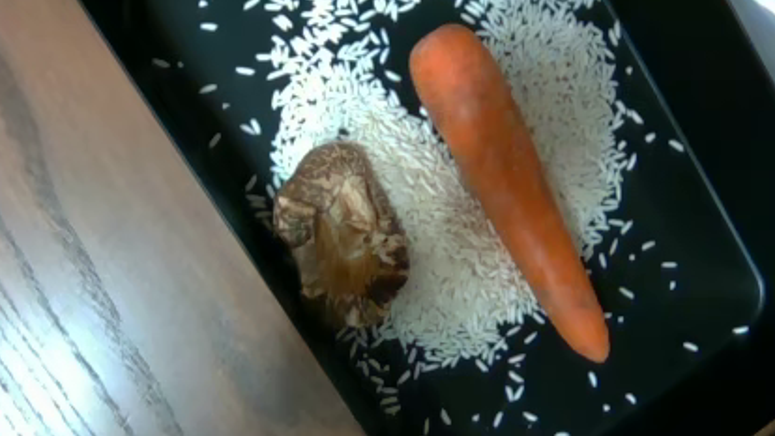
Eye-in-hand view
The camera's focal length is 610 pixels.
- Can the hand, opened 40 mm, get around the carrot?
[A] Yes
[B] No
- A
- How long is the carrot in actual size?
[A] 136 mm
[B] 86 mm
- A
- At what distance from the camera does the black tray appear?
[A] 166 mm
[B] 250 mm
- B
